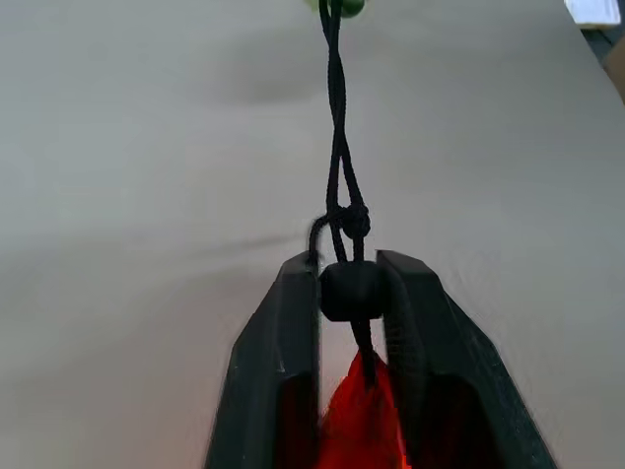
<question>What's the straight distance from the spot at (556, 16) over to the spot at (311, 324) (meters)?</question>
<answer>~0.26 meters.</answer>
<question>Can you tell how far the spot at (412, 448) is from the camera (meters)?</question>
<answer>~0.07 meters.</answer>
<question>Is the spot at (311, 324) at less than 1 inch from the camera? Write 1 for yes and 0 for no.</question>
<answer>0</answer>
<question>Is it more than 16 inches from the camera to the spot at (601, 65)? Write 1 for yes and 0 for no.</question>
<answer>0</answer>
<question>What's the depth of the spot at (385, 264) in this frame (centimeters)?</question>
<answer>~9 centimeters.</answer>
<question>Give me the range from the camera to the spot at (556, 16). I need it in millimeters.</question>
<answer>~226 millimeters.</answer>
